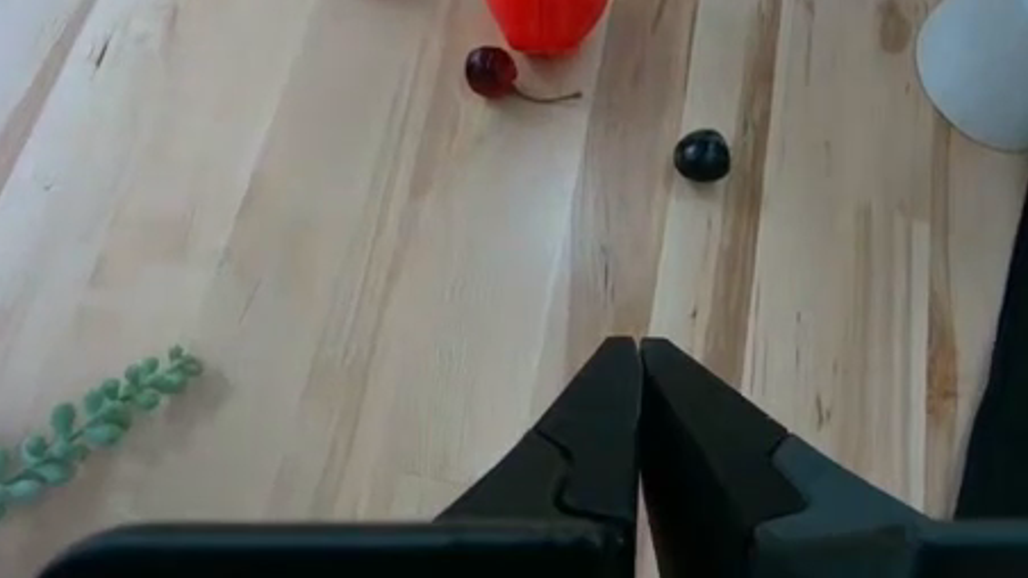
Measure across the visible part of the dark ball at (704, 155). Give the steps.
Real size: about 2.5 cm
Opposite edges: (674, 155), (731, 155)
Apparent size = 731 - 674 = 57 px
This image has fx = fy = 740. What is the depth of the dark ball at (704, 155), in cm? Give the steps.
Depth = focal length * real size / apparent size = 740 * 2.5 / 57 = 32.5 cm
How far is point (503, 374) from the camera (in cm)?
30.2
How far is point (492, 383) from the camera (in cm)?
30.0
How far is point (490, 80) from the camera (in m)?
0.326
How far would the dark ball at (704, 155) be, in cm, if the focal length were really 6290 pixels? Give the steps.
Depth = focal length * real size / apparent size = 6290 * 2.5 / 57 = 275.9 cm
